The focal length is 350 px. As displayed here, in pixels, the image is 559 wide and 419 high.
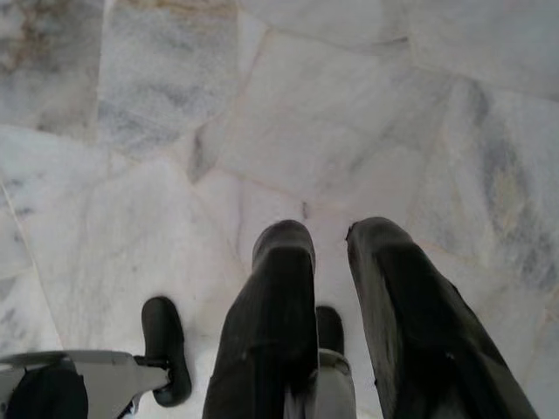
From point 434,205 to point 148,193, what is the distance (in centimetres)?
52.7

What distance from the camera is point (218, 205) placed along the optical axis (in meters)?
0.65

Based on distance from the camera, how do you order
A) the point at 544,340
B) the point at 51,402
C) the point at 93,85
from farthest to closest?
the point at 93,85 > the point at 544,340 > the point at 51,402

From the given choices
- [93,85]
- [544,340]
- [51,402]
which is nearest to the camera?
[51,402]

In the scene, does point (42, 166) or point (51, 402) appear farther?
point (42, 166)

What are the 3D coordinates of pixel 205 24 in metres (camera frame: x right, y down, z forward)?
(-0.149, -0.369, 0.699)

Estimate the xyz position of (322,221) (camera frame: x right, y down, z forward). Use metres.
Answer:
(0.077, 0.025, 0.622)

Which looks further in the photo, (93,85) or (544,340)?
(93,85)

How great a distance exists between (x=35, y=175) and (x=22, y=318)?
11.11 inches

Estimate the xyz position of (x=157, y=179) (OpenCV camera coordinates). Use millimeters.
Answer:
(-235, -54, 671)

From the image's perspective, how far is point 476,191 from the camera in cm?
59.5

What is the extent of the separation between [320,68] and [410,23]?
0.19 meters

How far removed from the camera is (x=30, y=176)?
710 mm

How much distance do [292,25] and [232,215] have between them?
387 mm

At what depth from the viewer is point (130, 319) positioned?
645 mm

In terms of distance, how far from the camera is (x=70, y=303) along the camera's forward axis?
66.4 cm

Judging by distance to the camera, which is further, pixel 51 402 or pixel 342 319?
pixel 342 319

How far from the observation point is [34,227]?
694 millimetres

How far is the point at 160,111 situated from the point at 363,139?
399 millimetres

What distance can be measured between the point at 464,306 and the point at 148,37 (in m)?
0.80

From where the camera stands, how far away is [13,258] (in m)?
0.69

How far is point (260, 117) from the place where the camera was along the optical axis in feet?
2.17

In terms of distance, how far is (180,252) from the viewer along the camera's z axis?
0.65m
